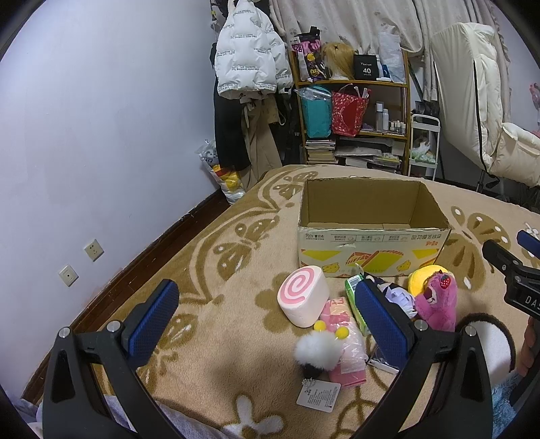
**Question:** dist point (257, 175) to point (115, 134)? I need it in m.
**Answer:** about 0.920 meters

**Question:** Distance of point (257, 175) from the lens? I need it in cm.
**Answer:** about 136.1 centimeters

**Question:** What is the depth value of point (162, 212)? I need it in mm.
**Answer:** about 1141 millimeters

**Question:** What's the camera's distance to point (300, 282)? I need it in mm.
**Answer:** about 272 millimeters

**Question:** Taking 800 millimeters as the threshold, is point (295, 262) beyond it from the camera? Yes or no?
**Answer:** no

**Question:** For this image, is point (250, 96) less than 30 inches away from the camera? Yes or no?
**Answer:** no

